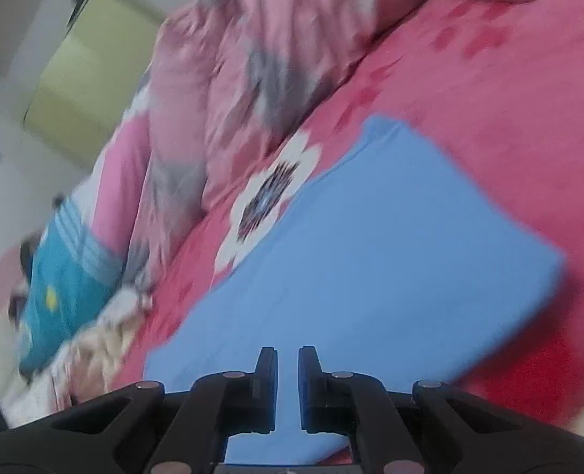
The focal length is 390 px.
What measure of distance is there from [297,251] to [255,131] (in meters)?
0.40

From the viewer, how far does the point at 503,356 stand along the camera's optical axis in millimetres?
135

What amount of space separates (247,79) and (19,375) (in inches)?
50.54

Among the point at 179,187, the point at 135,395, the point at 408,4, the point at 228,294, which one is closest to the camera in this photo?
the point at 135,395

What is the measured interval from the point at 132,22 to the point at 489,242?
2439 mm

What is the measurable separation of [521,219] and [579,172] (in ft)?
0.12

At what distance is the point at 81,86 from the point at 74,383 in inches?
81.15

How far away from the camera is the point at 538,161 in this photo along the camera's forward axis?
0.555ft

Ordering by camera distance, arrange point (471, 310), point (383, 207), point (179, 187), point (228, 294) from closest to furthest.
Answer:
1. point (471, 310)
2. point (383, 207)
3. point (228, 294)
4. point (179, 187)

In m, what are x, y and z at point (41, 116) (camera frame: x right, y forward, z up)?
(-1.655, 2.195, 0.830)

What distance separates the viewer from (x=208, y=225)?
738mm

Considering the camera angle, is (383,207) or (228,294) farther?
(228,294)

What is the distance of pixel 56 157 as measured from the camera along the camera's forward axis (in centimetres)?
228.3

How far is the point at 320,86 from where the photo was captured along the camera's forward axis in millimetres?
599

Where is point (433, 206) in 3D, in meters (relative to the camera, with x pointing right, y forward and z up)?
(0.079, 0.214, 0.018)

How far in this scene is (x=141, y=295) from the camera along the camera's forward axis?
32.30 inches

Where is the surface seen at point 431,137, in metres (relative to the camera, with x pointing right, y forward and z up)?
(0.102, 0.274, 0.073)

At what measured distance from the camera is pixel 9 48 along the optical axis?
226.8cm

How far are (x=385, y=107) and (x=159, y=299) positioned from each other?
0.58 m

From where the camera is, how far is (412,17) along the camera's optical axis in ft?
1.69

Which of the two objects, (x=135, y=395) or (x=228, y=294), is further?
(x=228, y=294)

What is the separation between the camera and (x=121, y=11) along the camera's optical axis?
1932 mm

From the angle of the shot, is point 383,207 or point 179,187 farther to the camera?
point 179,187
